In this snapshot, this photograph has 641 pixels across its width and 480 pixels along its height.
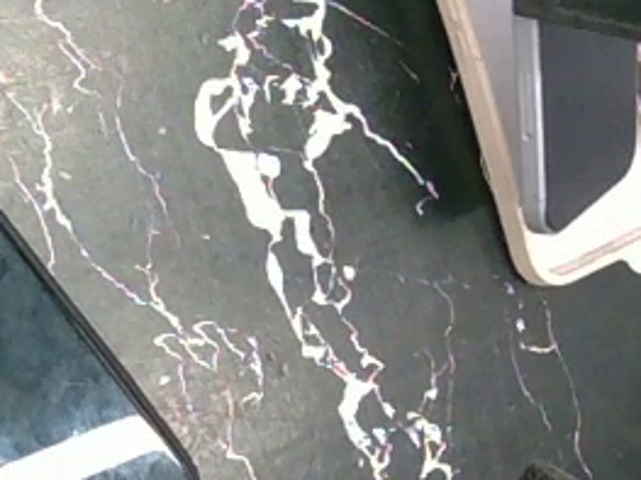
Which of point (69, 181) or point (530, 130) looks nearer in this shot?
point (69, 181)

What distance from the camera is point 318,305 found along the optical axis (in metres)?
0.334

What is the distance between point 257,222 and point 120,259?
0.151 feet

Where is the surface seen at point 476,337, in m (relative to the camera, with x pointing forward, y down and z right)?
(0.367, 0.034, 0.052)

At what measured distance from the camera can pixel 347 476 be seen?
336 mm

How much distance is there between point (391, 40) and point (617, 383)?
0.153 m

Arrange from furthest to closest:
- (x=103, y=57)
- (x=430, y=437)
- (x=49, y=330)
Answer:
(x=430, y=437)
(x=103, y=57)
(x=49, y=330)

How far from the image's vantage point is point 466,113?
37.0 cm

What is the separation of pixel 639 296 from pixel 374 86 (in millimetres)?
137

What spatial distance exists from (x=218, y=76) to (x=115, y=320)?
0.262 ft

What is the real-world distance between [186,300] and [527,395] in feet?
0.444

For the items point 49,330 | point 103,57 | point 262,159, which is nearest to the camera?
point 49,330

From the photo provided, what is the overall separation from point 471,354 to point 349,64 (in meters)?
0.105

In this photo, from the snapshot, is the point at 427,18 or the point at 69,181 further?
the point at 427,18

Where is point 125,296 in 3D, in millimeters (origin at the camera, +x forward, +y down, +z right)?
(300, 16, -56)

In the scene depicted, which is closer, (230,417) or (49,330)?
(49,330)

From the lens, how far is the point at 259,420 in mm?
320

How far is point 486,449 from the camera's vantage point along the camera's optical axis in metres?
0.366

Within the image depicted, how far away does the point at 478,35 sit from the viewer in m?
0.367

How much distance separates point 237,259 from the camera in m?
0.320

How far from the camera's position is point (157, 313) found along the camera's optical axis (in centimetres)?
30.5

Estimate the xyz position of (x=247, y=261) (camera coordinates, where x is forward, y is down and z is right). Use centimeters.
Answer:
(32.2, 0.7, -2.3)

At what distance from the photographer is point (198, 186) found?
31.5 centimetres
